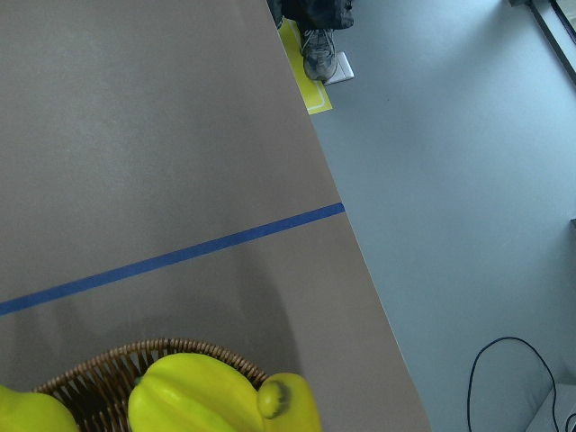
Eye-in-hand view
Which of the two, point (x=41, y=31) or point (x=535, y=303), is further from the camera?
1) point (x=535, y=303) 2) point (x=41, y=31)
1)

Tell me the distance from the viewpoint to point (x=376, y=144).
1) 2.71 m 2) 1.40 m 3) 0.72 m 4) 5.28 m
2)

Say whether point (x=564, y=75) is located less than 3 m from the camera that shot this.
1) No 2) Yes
2)

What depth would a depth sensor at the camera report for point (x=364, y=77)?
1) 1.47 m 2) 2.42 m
1)

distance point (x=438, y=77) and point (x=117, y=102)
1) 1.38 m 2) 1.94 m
1)

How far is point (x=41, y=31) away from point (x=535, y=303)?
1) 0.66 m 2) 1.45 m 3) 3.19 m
2)

